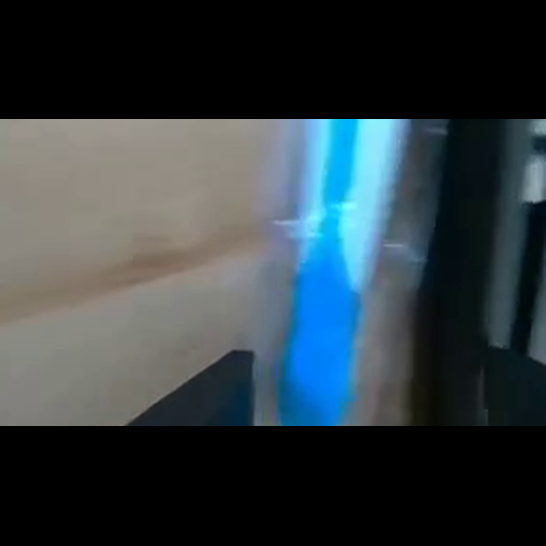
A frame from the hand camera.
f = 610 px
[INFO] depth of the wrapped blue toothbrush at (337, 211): 9.1cm
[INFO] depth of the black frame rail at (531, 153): 8.7cm
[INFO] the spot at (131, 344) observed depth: 8.8cm
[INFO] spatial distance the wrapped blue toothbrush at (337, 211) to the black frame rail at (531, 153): 3.0cm
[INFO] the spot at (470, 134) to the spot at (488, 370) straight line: 4.0cm
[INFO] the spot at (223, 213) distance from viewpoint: 8.5cm
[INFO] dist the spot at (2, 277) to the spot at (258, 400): 4.6cm
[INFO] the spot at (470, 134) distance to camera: 8.8cm
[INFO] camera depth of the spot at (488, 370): 10.0cm
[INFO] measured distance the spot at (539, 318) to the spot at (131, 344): 6.9cm
